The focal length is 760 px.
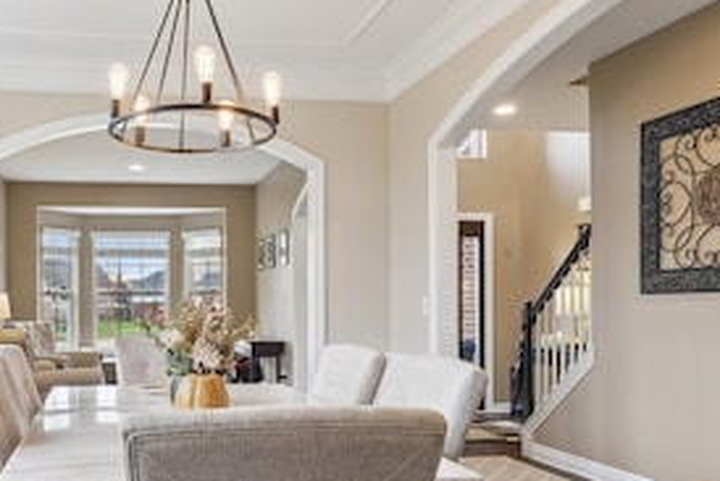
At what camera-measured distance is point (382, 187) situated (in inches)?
218

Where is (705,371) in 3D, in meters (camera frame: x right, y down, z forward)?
(1.79, 0.73, 4.61)

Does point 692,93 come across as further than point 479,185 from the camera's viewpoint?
No

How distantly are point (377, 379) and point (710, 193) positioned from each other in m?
2.47

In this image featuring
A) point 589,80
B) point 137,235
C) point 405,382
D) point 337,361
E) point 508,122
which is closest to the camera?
point 405,382

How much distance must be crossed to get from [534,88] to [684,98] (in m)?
1.34

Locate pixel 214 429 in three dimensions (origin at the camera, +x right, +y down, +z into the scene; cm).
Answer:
(-23, 30, 118)

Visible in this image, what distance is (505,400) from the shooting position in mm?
8721

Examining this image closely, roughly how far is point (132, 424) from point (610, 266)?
4.62 metres

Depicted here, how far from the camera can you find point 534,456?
589cm

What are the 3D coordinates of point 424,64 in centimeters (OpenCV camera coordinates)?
(35, -108, 503)

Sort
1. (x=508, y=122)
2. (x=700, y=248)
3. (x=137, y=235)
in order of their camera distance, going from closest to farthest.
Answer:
1. (x=700, y=248)
2. (x=508, y=122)
3. (x=137, y=235)

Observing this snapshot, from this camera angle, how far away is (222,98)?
5.09 meters

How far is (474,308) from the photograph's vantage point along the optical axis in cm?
871

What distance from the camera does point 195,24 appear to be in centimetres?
442

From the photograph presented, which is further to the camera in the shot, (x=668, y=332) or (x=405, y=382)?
(x=668, y=332)

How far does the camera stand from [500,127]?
690 centimetres

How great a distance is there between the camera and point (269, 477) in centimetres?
123

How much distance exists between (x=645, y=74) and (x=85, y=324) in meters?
7.82

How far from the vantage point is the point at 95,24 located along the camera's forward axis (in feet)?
14.0

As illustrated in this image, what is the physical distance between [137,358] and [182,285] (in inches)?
255

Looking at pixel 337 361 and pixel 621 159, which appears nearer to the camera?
pixel 337 361

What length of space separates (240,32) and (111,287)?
268 inches
